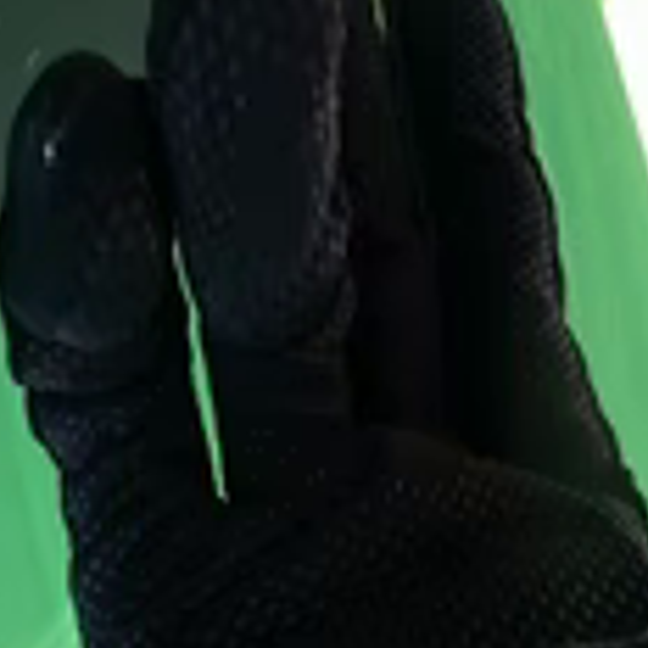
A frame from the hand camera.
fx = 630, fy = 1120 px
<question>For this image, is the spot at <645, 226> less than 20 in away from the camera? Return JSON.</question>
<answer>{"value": false}</answer>
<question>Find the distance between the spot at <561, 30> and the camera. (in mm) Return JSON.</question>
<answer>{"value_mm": 1053}</answer>
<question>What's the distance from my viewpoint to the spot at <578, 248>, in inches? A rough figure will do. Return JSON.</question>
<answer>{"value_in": 39}</answer>
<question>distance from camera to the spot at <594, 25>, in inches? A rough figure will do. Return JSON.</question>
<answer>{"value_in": 43}</answer>
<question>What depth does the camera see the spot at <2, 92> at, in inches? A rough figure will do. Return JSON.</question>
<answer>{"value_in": 9}</answer>
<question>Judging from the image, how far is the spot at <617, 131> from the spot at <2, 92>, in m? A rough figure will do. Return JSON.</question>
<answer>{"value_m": 1.06}</answer>
